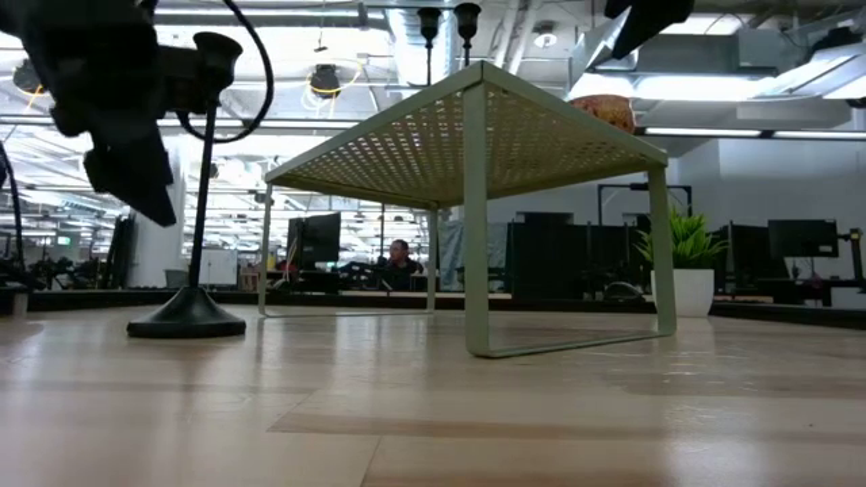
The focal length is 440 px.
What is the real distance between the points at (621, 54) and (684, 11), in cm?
7.7
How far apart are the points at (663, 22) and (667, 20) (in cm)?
0.6
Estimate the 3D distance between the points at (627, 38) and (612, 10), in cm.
8.4
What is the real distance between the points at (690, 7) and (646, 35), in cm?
6.2
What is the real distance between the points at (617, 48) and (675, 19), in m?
0.065
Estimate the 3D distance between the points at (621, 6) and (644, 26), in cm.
9.1
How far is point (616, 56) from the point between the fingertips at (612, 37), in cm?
3.9
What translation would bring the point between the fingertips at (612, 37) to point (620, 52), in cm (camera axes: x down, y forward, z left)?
0.0, 3.3, -2.1
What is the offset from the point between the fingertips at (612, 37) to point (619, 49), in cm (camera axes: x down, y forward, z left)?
-0.3, 3.3, -2.0
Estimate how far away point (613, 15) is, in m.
0.377
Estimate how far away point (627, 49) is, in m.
0.447
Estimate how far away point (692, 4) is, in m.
0.450
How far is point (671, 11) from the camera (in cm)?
43.7
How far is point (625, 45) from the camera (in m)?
0.448
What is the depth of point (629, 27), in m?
0.449
